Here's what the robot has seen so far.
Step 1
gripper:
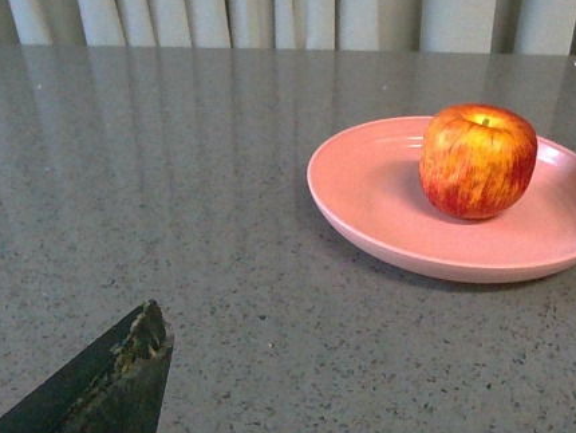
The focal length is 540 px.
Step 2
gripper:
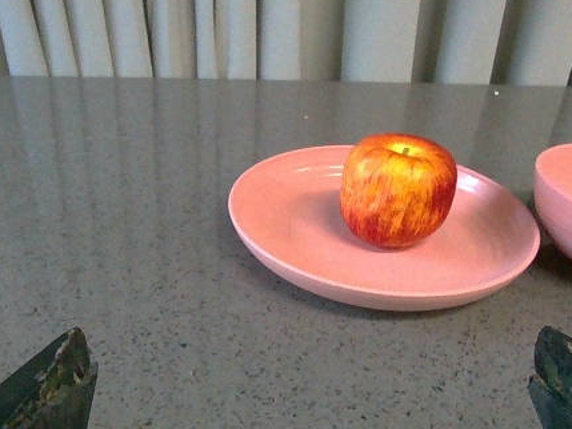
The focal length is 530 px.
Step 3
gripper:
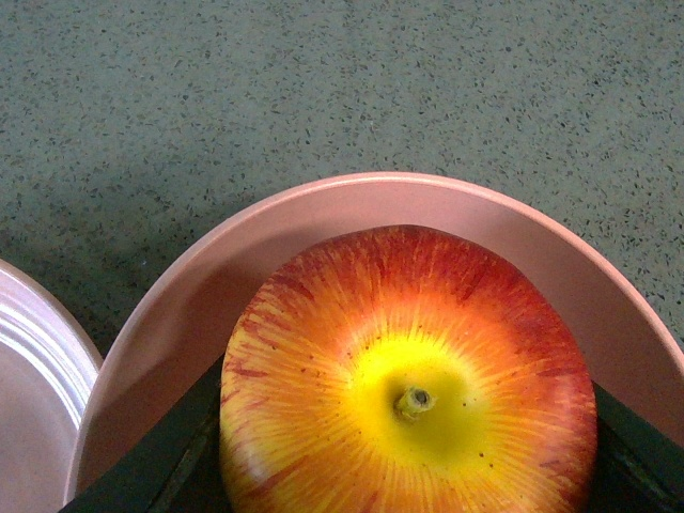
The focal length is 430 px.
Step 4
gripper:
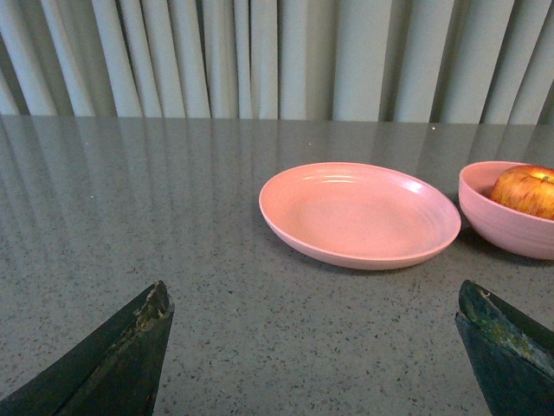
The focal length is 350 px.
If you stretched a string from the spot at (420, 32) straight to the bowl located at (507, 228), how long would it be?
About 19.8 inches apart.
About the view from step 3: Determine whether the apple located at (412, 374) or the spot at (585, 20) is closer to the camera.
Looks like the apple located at (412, 374).
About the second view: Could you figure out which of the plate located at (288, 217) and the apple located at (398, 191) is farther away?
It's the plate.
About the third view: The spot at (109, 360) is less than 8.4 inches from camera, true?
Yes.
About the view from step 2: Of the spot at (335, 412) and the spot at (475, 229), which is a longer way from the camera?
The spot at (475, 229) is further away.
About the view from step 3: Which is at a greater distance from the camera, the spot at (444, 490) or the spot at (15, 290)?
The spot at (15, 290) sits farther back.
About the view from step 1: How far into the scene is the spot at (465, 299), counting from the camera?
Roughly 10.8 inches.
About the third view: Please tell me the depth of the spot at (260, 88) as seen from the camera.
Roughly 7.8 inches from the viewpoint.
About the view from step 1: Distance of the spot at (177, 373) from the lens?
Close to 9.5 inches.
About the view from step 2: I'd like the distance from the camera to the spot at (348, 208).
About 12.9 inches.
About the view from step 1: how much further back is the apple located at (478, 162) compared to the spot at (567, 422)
Roughly 3.2 inches.
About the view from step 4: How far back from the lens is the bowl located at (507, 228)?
It's about 11.0 inches away.
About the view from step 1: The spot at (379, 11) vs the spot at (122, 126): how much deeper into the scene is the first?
7.4 inches farther.
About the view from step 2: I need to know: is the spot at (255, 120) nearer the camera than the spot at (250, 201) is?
No.
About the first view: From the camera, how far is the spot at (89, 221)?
Roughly 13.9 inches from the viewpoint.
